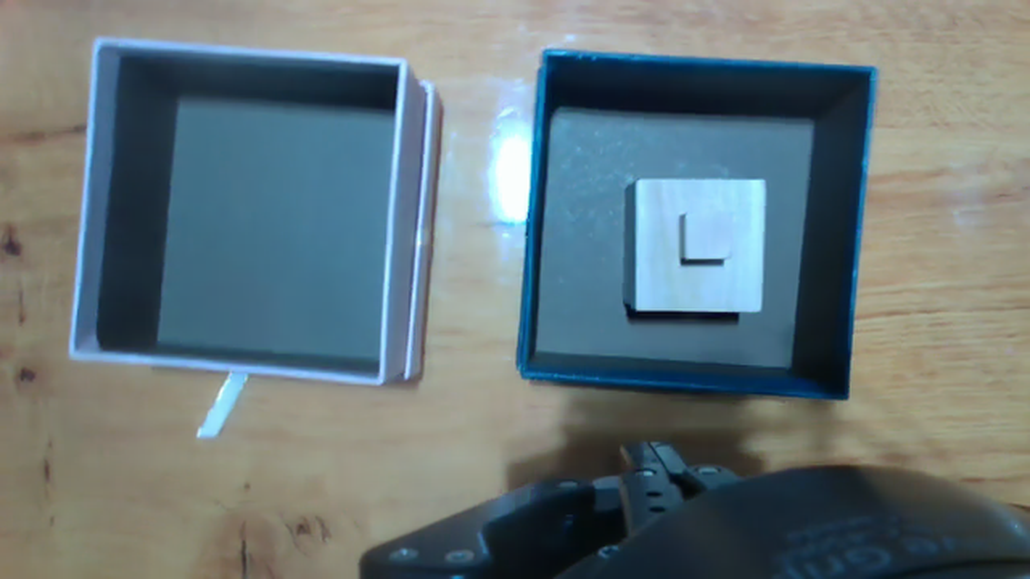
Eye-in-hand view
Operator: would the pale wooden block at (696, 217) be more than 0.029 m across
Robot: Yes.
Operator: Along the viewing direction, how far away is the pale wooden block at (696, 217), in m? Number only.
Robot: 0.321
